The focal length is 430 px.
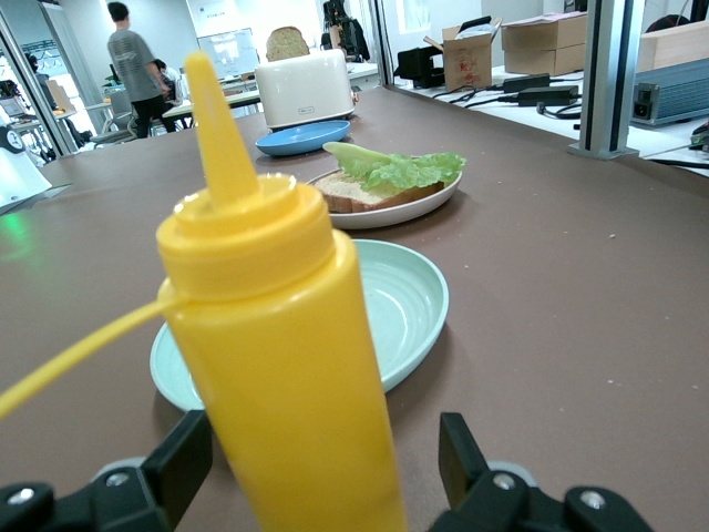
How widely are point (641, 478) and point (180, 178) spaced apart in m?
0.847

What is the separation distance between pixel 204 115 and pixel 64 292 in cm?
46.7

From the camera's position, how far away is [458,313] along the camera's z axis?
0.296 meters

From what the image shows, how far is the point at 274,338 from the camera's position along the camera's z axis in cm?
8.4

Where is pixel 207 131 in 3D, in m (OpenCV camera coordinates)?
(-0.029, -0.026, 0.083)

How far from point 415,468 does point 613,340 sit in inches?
5.51

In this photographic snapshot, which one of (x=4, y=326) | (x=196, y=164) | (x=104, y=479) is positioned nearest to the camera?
(x=104, y=479)

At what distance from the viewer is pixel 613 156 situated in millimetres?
503

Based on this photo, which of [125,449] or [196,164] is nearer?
[125,449]

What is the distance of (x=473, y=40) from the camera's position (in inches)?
46.05

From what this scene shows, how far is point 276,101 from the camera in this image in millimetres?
1065

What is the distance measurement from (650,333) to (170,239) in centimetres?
26.7

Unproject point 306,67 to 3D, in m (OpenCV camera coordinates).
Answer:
(-0.123, -0.487, 1.035)

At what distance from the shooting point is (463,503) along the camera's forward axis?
0.317 feet

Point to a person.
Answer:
[136, 67]

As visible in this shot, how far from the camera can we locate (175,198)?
2.300 ft

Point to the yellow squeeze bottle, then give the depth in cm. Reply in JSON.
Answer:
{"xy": [283, 355], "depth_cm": 8.6}

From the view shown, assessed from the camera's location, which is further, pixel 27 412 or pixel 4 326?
pixel 4 326

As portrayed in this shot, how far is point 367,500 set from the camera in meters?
0.114
